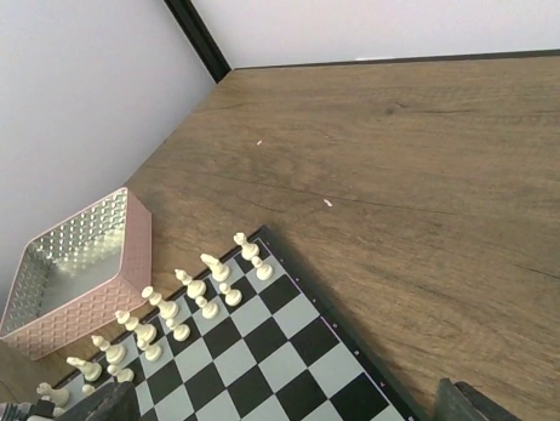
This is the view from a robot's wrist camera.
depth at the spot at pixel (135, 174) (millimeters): 747
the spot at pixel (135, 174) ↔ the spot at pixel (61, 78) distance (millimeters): 176
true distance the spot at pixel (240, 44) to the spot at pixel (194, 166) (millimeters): 277
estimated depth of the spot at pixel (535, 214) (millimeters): 373
